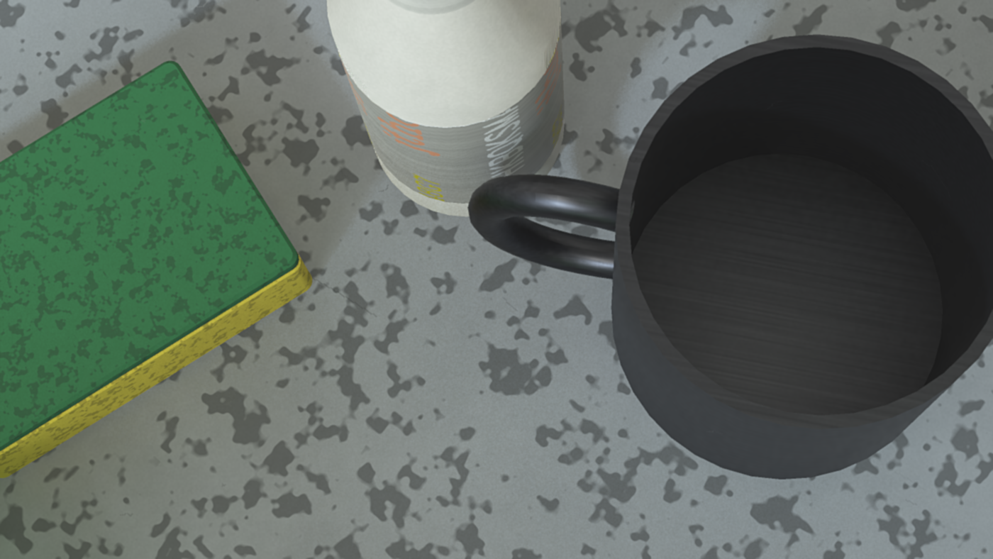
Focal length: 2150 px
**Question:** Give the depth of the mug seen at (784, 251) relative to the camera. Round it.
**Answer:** ~57 cm

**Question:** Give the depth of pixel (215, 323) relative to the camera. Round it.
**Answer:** ~55 cm

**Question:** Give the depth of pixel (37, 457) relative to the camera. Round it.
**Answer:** ~57 cm

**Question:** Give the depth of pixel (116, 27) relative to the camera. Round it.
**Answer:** ~59 cm

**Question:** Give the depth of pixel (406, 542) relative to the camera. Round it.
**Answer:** ~56 cm

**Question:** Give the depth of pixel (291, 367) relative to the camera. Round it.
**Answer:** ~57 cm

